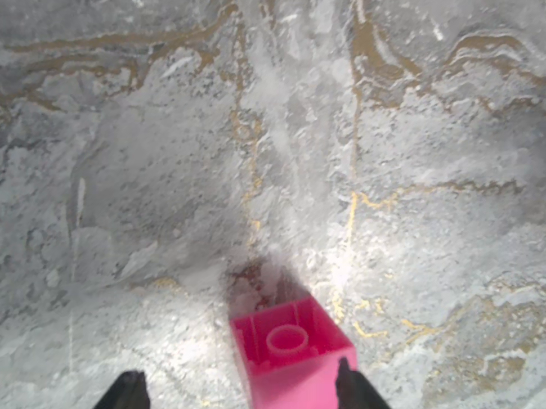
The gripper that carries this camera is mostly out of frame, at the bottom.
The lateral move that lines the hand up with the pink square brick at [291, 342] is 14 mm to the right.
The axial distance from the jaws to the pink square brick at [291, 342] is 19 mm.
